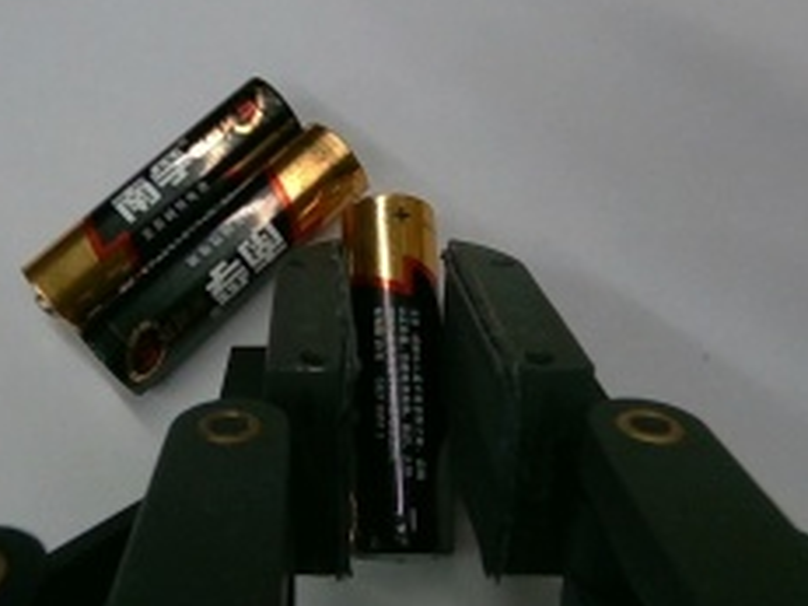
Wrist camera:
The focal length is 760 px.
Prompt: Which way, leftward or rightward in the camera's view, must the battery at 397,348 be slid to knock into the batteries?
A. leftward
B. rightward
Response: A

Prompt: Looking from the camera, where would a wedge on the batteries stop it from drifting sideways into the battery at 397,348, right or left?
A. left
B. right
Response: B

